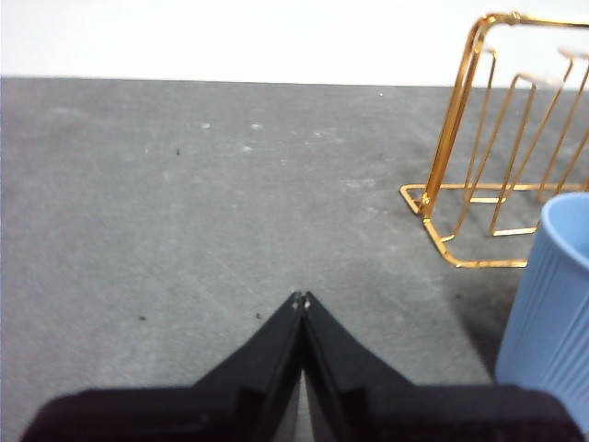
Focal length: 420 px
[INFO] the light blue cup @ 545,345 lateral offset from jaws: 11.9 cm right
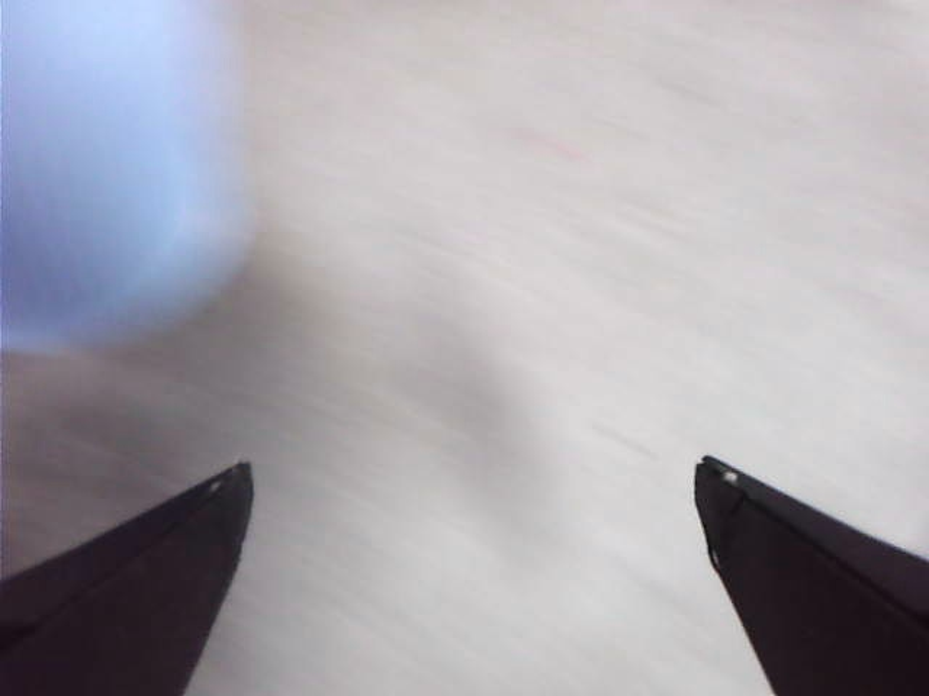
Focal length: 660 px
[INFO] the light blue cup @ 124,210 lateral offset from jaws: 8.5 cm left
